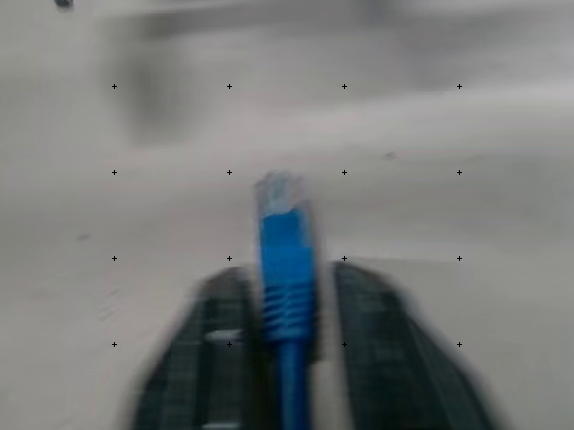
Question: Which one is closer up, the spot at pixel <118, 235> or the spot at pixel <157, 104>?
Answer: That's the spot at pixel <118, 235>.

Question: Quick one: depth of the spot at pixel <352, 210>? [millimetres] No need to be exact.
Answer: Its depth is about 115 mm.

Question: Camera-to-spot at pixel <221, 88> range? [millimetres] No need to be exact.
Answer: Maybe 137 mm.

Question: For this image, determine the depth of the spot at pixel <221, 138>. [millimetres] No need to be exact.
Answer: The spot at pixel <221, 138> sits about 126 mm away.

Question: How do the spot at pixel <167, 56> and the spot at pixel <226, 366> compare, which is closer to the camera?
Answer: The spot at pixel <226, 366> is closer to the camera.

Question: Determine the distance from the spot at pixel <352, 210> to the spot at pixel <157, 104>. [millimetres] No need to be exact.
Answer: About 62 mm, straight-line.

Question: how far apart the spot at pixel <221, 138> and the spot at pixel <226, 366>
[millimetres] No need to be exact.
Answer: Around 71 mm, point to point.

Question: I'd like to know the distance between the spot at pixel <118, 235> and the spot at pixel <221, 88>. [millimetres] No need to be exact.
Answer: Estimated: 53 mm.

